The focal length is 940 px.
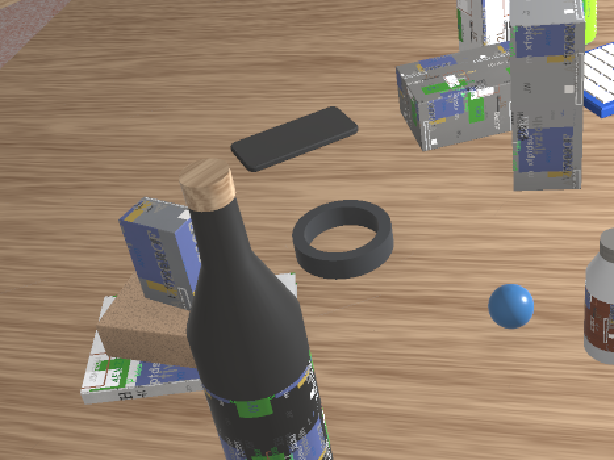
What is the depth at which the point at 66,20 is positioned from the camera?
5.141 feet

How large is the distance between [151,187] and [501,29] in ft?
1.536

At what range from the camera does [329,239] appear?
38.30 inches

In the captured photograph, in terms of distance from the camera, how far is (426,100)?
104.5 centimetres

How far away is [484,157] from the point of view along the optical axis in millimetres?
1050

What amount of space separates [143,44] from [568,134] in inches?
29.24

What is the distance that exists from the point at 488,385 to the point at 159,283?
29.7 cm

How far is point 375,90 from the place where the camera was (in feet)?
3.981

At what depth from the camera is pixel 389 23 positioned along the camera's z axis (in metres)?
1.367

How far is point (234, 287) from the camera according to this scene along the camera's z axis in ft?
1.862

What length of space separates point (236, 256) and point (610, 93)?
0.677m

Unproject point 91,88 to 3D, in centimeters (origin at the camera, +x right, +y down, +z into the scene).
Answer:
(-30.7, -20.1, 134.6)

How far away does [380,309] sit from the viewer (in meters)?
0.874

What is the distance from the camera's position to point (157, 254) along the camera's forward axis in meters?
0.803

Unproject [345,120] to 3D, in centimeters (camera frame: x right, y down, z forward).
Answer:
(4.7, -13.4, 114.7)

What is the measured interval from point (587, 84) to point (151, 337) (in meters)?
0.610

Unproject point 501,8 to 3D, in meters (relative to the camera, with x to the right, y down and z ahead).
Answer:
(0.236, -0.269, 1.139)
